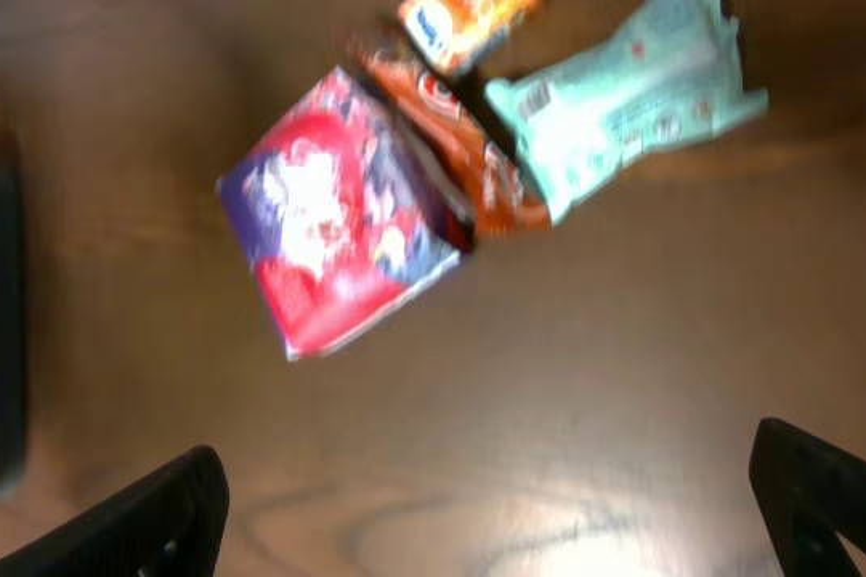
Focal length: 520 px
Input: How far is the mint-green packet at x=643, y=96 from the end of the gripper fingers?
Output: 21.5 centimetres.
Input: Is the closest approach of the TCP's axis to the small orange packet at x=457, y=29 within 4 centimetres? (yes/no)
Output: No.
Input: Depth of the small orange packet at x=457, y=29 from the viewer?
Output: 29.8 centimetres.
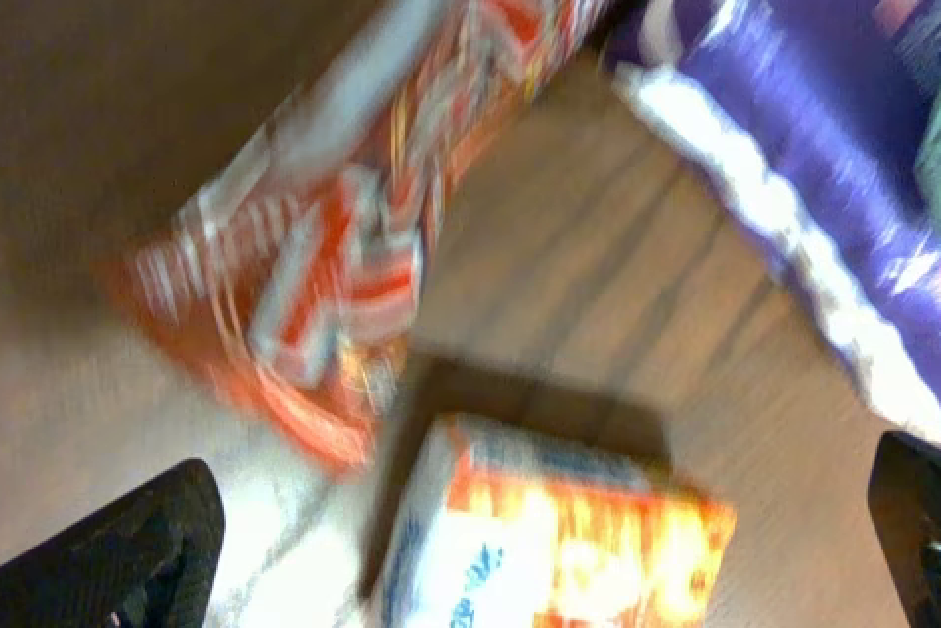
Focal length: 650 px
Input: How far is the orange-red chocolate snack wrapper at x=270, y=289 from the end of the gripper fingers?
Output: 5.2 centimetres.
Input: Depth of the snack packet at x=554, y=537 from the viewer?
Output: 13.5 centimetres.
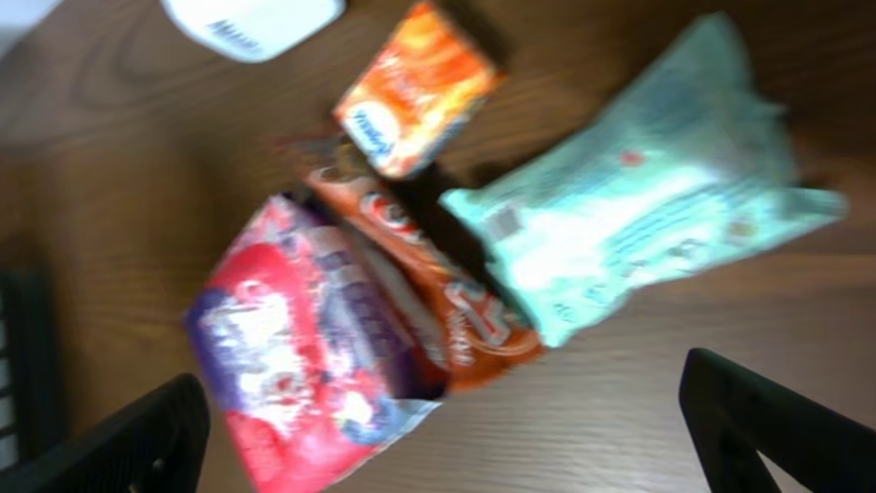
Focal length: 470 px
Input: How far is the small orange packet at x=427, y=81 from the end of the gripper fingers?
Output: 16.1 centimetres.
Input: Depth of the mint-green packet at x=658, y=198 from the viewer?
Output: 16.0 centimetres.
